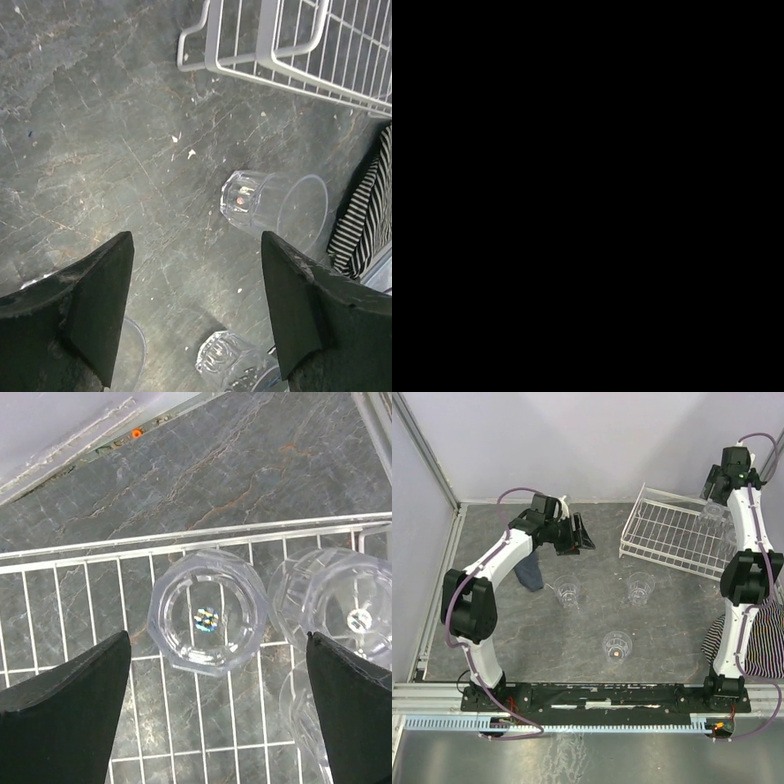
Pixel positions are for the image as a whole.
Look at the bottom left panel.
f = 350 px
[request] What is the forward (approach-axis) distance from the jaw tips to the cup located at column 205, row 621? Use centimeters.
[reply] 3.1
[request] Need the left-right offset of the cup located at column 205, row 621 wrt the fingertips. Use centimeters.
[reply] 0.7 left
